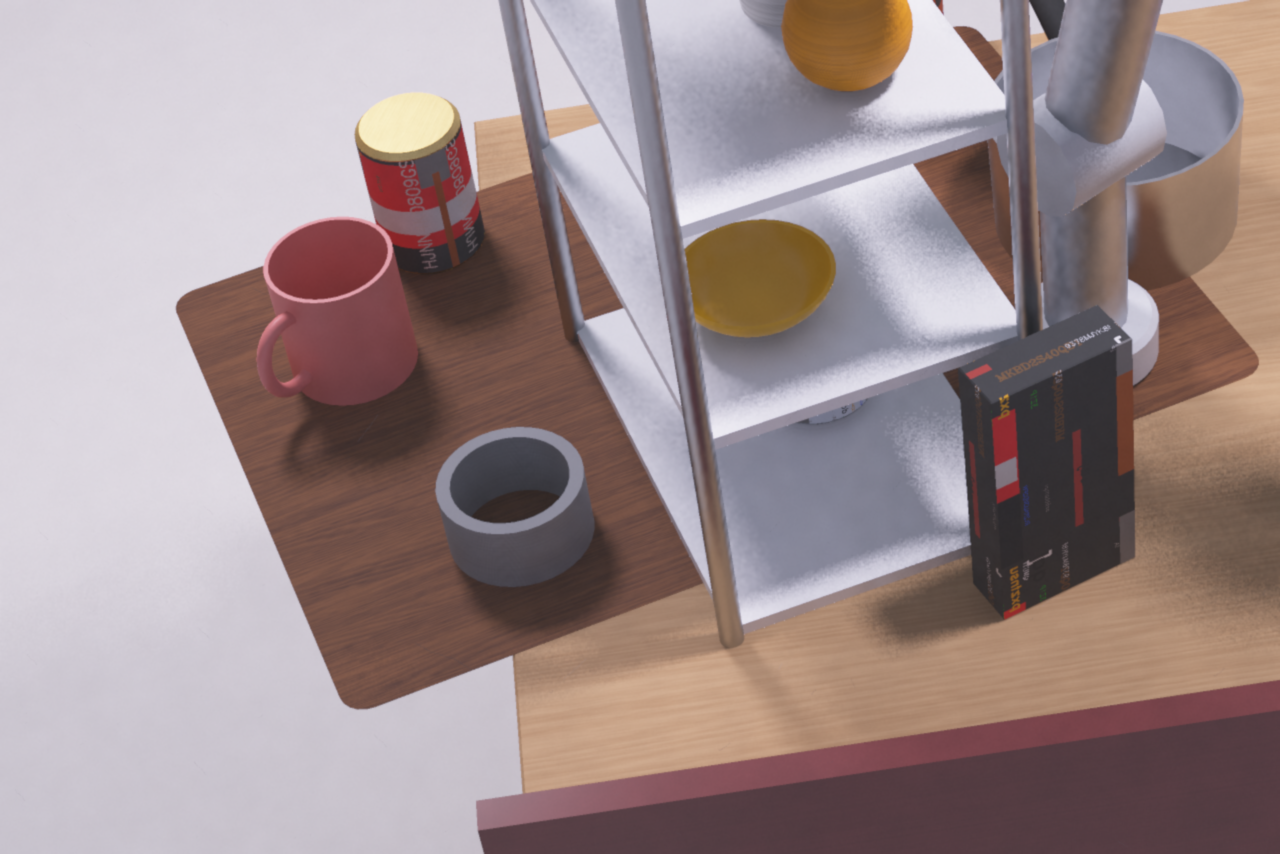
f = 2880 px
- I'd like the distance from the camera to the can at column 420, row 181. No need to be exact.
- Approximately 197 cm.
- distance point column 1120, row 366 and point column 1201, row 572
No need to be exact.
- About 17 cm apart.
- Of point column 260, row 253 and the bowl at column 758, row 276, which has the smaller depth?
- The bowl at column 758, row 276 is nearer the lens.
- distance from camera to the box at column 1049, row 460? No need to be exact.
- About 166 cm from the camera.
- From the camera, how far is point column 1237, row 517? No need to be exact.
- I'd estimate 177 cm.
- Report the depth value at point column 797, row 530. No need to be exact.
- 179 cm.
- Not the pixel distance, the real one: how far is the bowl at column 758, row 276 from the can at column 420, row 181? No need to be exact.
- Roughly 34 cm.
